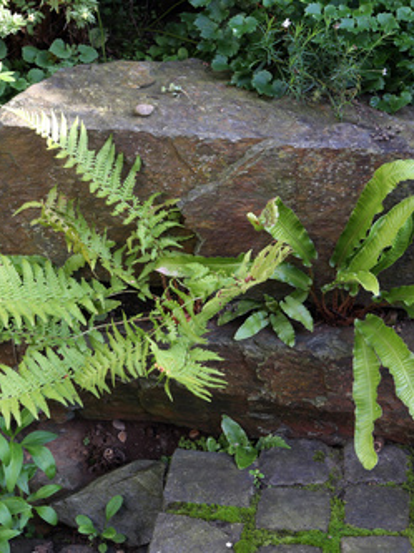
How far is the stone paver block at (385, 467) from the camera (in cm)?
334.2
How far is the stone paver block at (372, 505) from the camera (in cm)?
313.7
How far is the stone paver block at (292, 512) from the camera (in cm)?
312.3
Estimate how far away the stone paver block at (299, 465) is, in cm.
335.9
